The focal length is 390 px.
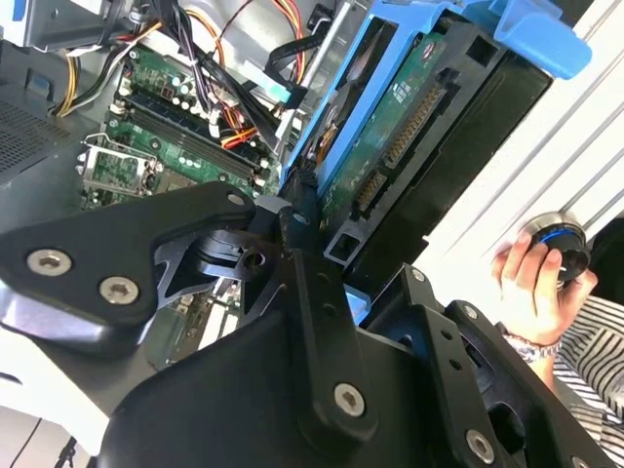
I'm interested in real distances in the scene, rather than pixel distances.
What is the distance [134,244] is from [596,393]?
84.7cm

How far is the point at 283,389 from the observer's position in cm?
6.7

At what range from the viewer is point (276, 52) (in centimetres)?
24.0

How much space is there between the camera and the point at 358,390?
0.07m

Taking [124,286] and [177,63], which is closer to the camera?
[124,286]

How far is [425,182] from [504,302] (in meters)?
0.41

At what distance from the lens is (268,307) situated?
0.320 ft

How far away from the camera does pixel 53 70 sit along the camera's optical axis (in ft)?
1.20

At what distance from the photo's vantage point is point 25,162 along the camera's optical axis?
29.9cm

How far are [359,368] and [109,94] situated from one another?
399 millimetres

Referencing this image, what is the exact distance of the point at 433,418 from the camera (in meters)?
0.07

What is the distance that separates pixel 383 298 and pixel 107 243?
0.261ft

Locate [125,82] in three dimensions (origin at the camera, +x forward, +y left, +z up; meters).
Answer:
(0.357, 0.172, 0.139)

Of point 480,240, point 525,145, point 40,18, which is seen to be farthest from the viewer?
point 480,240

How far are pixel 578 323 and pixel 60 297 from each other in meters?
0.86

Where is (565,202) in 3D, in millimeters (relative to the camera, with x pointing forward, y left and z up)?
(433, -288, 34)

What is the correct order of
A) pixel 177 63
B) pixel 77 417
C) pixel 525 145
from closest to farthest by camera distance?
pixel 77 417
pixel 177 63
pixel 525 145

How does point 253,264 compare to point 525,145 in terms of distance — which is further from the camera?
point 525,145

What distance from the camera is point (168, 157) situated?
398 mm

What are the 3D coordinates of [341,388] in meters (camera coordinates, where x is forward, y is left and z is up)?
(0.064, -0.005, -0.026)

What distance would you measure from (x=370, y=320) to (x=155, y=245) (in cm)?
7.0

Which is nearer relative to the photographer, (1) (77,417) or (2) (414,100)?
(1) (77,417)

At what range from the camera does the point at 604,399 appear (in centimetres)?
64.5
